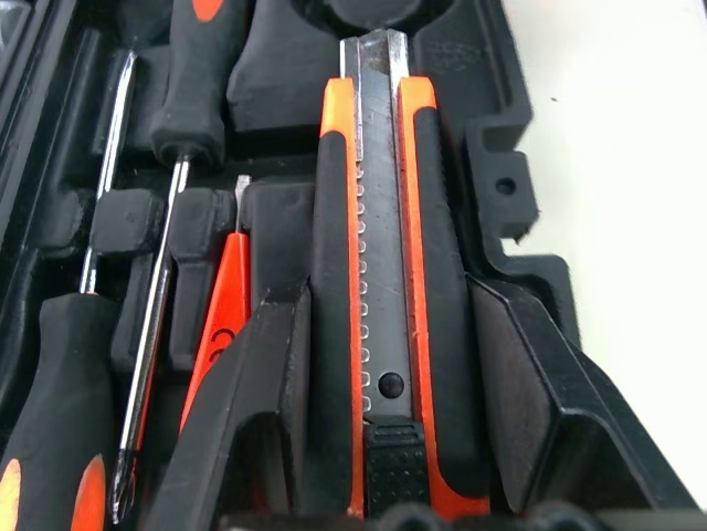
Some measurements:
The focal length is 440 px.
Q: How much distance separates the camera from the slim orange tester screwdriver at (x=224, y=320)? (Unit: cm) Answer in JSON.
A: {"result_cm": 10.5}
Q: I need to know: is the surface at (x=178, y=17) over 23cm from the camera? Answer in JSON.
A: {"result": false}
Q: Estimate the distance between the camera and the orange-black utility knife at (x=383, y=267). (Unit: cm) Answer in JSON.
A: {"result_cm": 9.1}
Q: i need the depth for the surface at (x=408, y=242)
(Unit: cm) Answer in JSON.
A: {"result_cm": 9.0}
